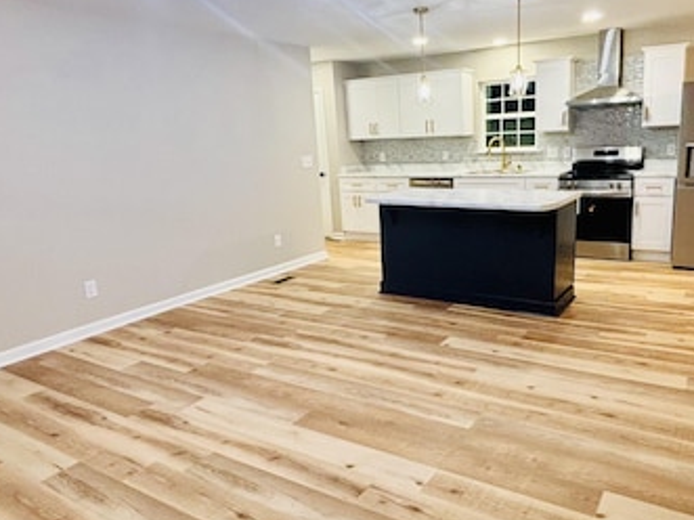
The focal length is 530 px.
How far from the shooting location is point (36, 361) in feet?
12.1

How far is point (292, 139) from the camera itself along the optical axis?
5.71m

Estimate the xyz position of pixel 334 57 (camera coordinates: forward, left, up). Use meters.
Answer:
(6.70, 0.11, 2.54)

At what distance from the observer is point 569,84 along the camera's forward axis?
557cm

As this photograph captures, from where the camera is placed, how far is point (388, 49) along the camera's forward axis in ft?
20.0

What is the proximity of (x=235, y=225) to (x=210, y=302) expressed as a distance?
0.84m

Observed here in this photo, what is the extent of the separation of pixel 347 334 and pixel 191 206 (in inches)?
76.9

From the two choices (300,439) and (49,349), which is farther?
(49,349)

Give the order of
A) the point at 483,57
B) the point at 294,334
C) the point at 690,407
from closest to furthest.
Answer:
the point at 690,407 < the point at 294,334 < the point at 483,57

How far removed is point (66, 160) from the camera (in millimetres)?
3940

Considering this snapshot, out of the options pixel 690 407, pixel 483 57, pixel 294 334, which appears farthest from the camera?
pixel 483 57

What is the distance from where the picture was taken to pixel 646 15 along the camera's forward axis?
178 inches

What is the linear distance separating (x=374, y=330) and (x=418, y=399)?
109 cm

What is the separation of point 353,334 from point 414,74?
4.08 metres

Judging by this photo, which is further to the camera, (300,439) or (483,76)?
(483,76)

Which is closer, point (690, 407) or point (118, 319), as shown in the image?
point (690, 407)

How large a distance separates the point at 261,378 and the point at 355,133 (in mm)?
4726

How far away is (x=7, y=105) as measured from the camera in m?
3.61

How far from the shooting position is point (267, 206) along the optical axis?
18.1 feet

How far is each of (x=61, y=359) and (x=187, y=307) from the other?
3.76ft

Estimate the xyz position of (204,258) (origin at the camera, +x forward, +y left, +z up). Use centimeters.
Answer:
(496, 124, 1)

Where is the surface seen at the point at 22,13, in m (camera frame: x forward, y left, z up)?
(3.62, 2.02, 1.56)

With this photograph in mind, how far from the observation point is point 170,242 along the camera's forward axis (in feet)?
15.3
